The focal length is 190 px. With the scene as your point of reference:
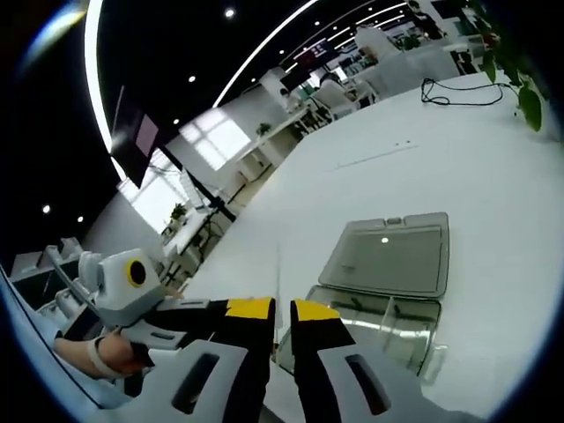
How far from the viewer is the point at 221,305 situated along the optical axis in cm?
16.5

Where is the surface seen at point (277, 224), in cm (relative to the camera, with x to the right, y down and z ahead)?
(-1.6, 2.5, 52.9)

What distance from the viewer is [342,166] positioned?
52.1 cm

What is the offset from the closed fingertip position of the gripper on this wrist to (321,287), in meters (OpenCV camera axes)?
(0.046, 0.031, 0.098)

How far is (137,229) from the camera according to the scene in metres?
3.477

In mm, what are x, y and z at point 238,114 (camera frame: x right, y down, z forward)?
(-1351, -3099, 4986)

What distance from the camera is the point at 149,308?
5.17 inches

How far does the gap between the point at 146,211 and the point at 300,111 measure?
14.147 feet

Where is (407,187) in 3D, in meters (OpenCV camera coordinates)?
(0.230, -0.052, 0.285)

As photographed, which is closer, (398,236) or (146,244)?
(398,236)

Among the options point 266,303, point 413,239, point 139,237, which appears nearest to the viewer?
point 266,303

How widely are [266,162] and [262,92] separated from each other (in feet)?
9.220

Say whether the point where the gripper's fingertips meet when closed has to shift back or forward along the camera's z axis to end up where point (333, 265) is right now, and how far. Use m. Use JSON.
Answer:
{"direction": "forward", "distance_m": 0.124}

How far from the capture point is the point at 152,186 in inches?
147.66

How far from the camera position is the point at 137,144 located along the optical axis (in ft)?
2.184

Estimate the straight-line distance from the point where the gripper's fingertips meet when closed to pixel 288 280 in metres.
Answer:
0.217

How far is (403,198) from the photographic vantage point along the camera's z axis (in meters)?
0.277

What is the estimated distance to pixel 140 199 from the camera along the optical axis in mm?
3580

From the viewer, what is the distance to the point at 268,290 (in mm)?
349

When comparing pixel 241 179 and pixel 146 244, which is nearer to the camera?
pixel 146 244

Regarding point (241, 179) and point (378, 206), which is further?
point (241, 179)

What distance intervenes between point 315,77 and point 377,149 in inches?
149.88

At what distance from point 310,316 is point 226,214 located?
0.988 metres

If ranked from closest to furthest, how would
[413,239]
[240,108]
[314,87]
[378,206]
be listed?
[413,239] → [378,206] → [314,87] → [240,108]

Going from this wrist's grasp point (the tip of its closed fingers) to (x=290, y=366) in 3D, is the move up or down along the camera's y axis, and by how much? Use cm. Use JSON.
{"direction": "down", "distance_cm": 10.8}

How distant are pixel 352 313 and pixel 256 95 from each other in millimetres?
6615

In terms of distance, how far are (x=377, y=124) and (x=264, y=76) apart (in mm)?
5561
